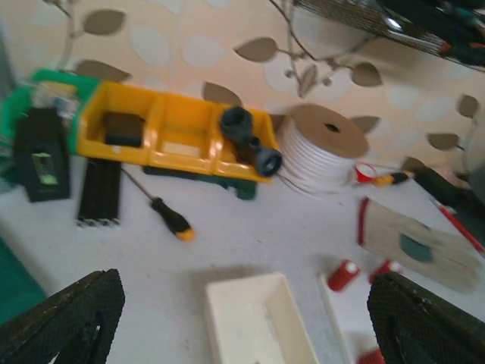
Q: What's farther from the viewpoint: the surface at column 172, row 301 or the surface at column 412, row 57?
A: surface at column 412, row 57
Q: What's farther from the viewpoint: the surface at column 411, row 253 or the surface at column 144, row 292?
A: surface at column 411, row 253
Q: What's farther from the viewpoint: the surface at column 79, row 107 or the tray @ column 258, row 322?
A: surface at column 79, row 107
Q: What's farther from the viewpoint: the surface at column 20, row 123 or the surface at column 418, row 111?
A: surface at column 418, row 111
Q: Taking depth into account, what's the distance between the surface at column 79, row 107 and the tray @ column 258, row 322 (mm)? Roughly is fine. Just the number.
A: 482
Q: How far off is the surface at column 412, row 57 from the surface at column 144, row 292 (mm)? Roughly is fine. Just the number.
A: 690
